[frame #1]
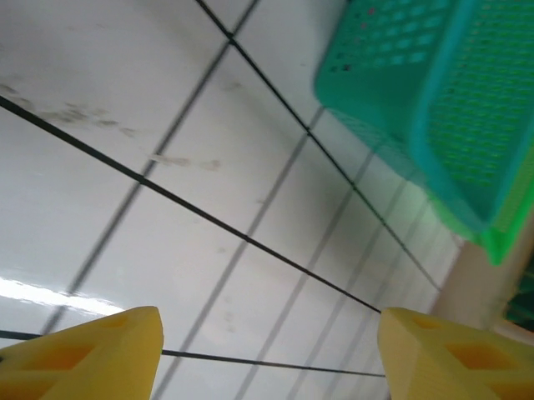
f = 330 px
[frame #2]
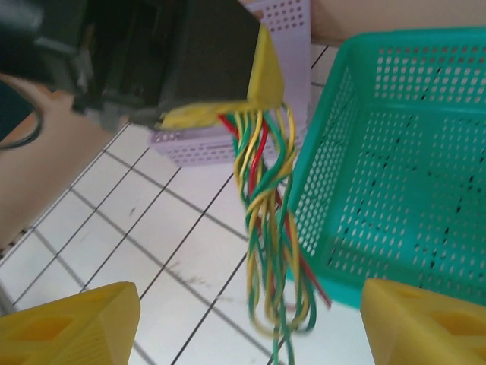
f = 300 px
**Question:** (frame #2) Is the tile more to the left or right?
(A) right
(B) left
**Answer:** B

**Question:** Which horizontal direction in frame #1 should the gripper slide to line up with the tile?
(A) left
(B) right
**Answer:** A

